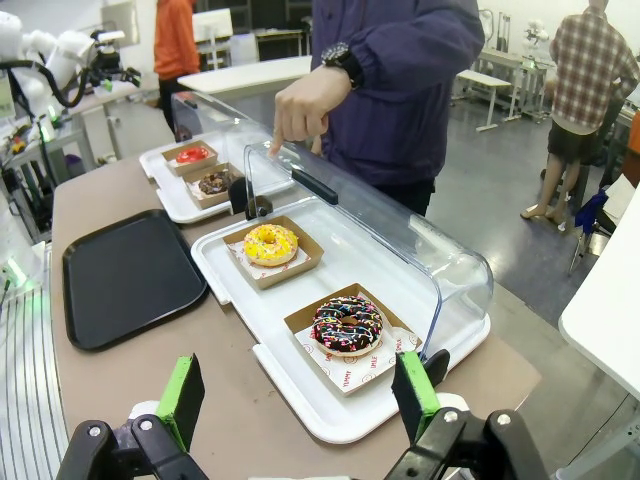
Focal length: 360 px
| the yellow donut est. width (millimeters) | 91 |
